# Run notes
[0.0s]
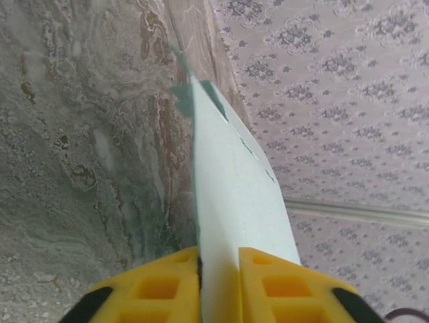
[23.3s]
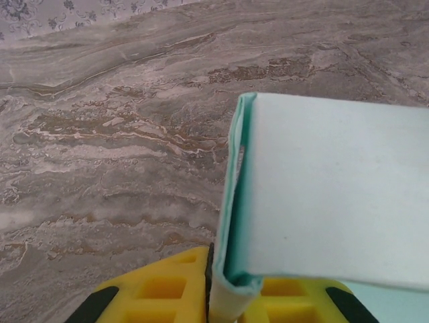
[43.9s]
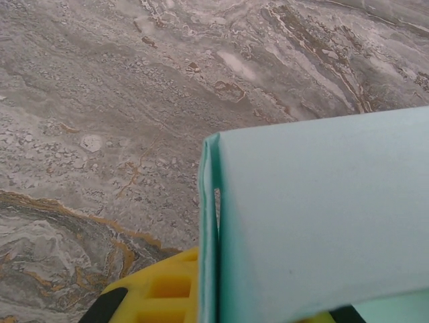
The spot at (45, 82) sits 14.6 centimeters from the camera.
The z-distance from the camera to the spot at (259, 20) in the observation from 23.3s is 36.2 centimeters.
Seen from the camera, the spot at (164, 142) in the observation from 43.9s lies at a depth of 15.3 centimeters.
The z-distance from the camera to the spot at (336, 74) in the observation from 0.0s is 43.1 centimeters.
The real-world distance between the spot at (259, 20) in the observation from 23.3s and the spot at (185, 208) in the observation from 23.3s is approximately 31.2 centimeters.
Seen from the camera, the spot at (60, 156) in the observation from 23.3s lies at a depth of 18.3 centimeters.
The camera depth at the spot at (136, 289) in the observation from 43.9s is 6.2 centimeters.
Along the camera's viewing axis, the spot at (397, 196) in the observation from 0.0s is 70.4 centimeters out.
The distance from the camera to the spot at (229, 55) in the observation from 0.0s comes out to 44.8 centimeters.
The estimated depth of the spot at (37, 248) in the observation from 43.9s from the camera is 11.5 centimeters.
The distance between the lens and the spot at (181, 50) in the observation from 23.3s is 29.5 centimeters.
